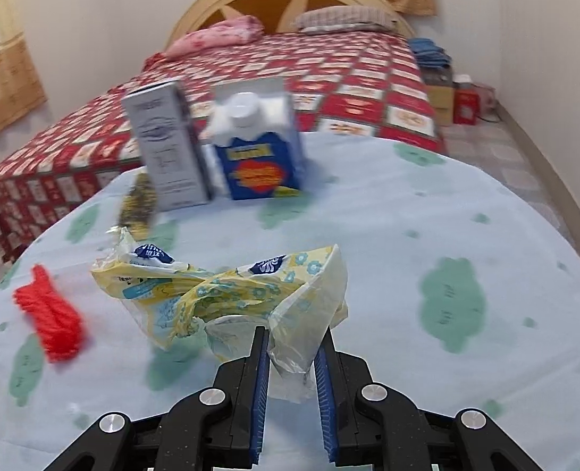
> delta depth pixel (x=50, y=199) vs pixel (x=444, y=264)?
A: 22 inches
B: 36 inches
A
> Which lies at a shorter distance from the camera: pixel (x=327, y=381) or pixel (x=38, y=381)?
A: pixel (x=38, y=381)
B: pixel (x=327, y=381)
B
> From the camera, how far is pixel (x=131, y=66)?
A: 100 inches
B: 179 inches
A
